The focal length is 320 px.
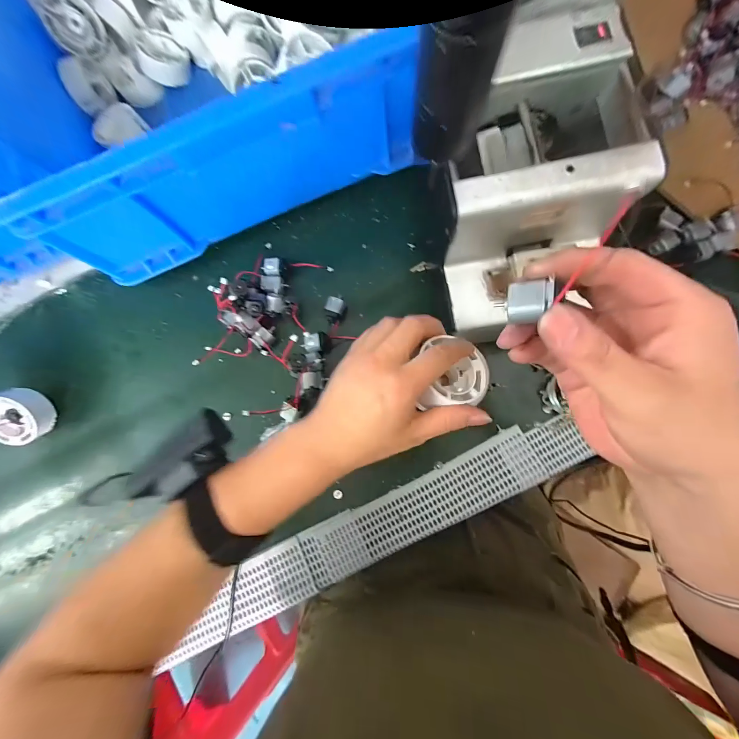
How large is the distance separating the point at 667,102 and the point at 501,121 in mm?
232

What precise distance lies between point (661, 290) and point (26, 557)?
563 millimetres

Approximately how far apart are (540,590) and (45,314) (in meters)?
0.60

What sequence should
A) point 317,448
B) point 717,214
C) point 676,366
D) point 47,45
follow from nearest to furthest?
point 676,366 < point 317,448 < point 717,214 < point 47,45

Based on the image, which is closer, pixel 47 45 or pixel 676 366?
pixel 676 366

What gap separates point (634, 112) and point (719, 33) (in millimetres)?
255

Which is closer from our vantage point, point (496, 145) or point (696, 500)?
point (696, 500)

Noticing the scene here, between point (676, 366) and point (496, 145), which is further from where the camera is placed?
point (496, 145)

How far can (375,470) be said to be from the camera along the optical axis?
384 millimetres

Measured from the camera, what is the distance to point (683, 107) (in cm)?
31.3

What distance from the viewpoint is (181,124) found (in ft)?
0.71

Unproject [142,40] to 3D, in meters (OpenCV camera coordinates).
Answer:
(-0.256, -0.370, 0.356)

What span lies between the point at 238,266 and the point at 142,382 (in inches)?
6.55

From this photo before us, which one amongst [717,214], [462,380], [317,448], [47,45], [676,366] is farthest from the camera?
[47,45]

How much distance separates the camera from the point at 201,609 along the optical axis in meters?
0.22

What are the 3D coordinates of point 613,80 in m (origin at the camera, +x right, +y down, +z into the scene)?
(0.157, -0.186, 0.204)

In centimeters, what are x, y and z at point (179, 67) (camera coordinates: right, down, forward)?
(-22.3, -35.5, 37.1)

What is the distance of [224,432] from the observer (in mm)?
239

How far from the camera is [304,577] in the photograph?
30.4 cm

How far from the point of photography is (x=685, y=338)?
12.7 cm

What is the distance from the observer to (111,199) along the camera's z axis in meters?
0.25

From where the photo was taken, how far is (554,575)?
325 millimetres

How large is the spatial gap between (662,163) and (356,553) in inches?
14.41
